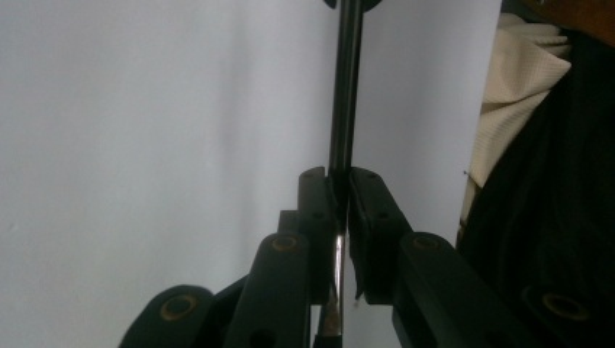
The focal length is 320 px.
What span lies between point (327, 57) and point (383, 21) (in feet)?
0.125

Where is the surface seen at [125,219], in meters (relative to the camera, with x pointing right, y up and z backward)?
(-0.090, -0.022, -0.153)

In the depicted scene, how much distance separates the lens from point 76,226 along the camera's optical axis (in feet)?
0.493

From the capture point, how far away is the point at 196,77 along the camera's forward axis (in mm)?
158

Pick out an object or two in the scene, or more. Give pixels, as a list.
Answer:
- rod (344,94)

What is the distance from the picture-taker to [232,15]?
0.161m

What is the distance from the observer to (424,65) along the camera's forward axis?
17.4 cm

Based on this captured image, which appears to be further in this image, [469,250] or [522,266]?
[469,250]

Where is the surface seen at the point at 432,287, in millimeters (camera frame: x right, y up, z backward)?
(23, -21, -57)

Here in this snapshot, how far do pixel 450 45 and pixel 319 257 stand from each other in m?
0.156

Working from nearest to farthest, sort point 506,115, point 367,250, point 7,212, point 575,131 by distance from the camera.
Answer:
1. point 367,250
2. point 7,212
3. point 575,131
4. point 506,115

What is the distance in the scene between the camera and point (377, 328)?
0.170 m

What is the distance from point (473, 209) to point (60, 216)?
271 mm

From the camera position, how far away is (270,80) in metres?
0.163

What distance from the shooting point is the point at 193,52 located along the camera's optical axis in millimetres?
158

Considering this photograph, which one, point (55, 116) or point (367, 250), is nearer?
point (367, 250)

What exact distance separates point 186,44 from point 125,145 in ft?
0.193

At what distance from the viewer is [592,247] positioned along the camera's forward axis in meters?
0.205
